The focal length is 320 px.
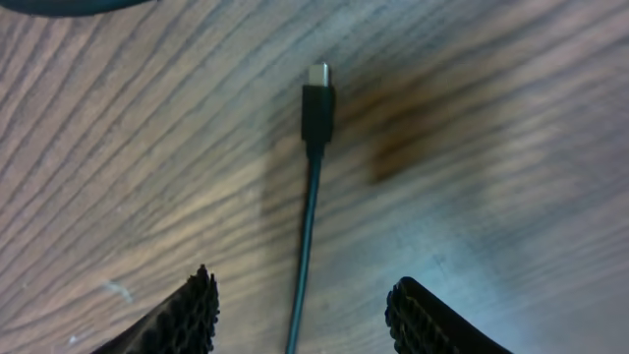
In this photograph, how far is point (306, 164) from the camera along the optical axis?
0.128 m

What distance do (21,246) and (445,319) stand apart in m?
0.215

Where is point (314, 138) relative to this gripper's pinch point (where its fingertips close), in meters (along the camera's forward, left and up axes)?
(0.025, -0.001, 0.049)

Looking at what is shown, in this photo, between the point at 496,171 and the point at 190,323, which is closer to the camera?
the point at 190,323

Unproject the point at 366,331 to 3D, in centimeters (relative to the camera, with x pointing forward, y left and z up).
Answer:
(15.1, -2.6, -7.4)

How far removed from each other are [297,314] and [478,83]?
125 millimetres

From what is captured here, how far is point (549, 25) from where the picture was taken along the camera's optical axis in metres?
0.099

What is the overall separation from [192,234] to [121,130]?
0.056 meters

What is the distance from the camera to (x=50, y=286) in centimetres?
17.9

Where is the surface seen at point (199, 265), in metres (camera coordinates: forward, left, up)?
(0.155, 0.055, -0.044)

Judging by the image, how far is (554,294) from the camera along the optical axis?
0.420ft

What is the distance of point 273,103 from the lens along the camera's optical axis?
0.403 feet

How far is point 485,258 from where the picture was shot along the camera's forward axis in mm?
128

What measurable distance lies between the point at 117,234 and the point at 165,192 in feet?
0.130

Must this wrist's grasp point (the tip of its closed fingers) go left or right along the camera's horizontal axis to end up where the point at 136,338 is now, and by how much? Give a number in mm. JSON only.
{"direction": "left", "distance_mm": 32}

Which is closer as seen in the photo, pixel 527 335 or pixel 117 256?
pixel 527 335

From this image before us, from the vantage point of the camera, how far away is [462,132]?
11.4cm

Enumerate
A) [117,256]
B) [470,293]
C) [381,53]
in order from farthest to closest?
[117,256], [470,293], [381,53]

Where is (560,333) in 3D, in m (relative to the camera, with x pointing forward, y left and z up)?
(0.133, -0.105, -0.067)

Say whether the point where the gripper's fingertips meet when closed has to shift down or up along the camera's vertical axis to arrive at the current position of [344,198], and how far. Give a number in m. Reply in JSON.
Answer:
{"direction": "up", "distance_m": 0.026}

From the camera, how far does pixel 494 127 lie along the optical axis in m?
0.112

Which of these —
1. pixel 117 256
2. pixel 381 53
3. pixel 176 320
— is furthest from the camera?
pixel 117 256

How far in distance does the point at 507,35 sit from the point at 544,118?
3.1cm

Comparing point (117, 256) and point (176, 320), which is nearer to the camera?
point (176, 320)

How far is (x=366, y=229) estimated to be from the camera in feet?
0.437

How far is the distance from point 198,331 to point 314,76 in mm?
88

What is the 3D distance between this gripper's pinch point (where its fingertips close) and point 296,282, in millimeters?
56
